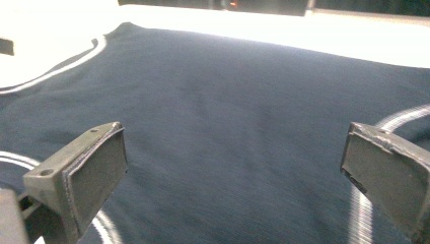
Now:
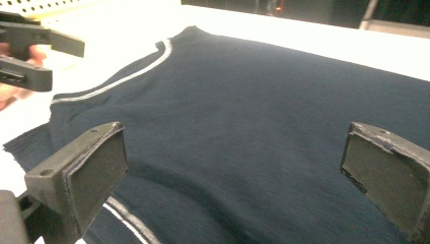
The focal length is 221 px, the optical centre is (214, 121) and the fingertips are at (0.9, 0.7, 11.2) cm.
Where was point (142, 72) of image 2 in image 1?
[75, 65]
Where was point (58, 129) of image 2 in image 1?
out of view
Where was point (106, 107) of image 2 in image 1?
[40, 96]
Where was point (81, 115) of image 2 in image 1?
[13, 105]
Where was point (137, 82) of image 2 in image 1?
[70, 74]
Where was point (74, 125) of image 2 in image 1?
[6, 114]
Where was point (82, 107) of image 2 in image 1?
[13, 98]
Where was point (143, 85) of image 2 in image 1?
[78, 76]
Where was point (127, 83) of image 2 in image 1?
[59, 75]
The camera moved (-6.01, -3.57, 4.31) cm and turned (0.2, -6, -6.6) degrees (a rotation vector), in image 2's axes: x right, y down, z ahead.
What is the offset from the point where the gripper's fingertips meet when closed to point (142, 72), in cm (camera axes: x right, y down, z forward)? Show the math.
Match in image 1: (75, 65)
Lens distortion: small
With the camera's turn undone = (75, 65) rotated by (-0.2, 6, 6.6) degrees = (112, 55)
Shift in x = 112 - 142 = -30 px
Pixels from centre = 112 - 214 = -102 px
Depth = (focal length × move right - pixels from centre × move ahead) / shift = (221 × (-6.01) - (-102) × 4.31) / (-30) = (-1328.21 - (-439.62)) / (-30) = -888.59 / (-30) = 29.6 cm
Right of the camera = (x - centre x) × depth / focal length = (142 - 214) × 29.6 / 221 = -9.6 cm
Down from the camera = (y - centre y) × depth / focal length = (72 - 121) × 29.6 / 221 = -6.6 cm
From the fingertips = (right, down, depth) - fingertips = (-9.6, -6.6, 29.6) - (0.9, 0.7, 11.2) = (-10.5, -7.3, 18.4) cm
Would the fingertips close on that exact spot? no
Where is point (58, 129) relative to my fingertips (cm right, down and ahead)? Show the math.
Match in image 1: out of view, so can't triangulate
Estimated depth ≈ 21.0 cm
Right of the camera ≈ -15.0 cm
Down from the camera ≈ 0.7 cm
From the fingertips = (right, down, depth) - fingertips = (-15.0, 0.7, 21.0) - (0.9, 0.7, 11.2) = (-15.9, 0.0, 9.8) cm
Would the fingertips close on that exact spot? no
